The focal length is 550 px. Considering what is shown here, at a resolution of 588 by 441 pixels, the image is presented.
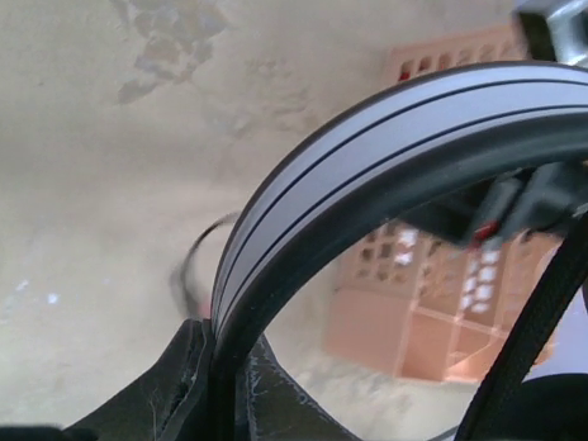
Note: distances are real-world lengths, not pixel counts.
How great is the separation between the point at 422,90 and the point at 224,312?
0.060 m

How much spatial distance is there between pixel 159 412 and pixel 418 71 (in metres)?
0.515

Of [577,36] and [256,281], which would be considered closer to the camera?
[256,281]

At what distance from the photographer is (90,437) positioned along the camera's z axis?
0.065 meters

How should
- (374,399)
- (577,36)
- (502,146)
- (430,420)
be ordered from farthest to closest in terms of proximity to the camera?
1. (430,420)
2. (374,399)
3. (577,36)
4. (502,146)

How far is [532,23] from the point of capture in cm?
34.3

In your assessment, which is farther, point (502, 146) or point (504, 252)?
point (504, 252)

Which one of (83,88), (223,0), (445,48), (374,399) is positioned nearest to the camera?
(83,88)

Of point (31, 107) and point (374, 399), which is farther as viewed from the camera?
point (374, 399)

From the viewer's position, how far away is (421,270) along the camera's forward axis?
0.479m

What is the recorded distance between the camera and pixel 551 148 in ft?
0.298

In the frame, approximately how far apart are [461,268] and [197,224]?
0.901 ft

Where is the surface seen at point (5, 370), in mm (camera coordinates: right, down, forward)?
(-181, 94, 326)

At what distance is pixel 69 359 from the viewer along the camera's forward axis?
13.96 inches

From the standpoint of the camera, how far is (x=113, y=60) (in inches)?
14.44

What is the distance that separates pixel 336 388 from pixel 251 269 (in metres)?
0.478

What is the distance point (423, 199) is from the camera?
90 mm

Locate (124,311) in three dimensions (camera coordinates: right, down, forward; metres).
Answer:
(-0.122, 0.065, 0.382)

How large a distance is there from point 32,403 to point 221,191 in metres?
0.205

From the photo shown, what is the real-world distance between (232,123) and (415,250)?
19.5 cm

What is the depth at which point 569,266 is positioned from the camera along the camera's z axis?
15.0 cm

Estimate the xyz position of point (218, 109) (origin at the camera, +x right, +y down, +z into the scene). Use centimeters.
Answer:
(-6.0, -8.7, 43.1)

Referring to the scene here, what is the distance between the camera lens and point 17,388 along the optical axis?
331 millimetres
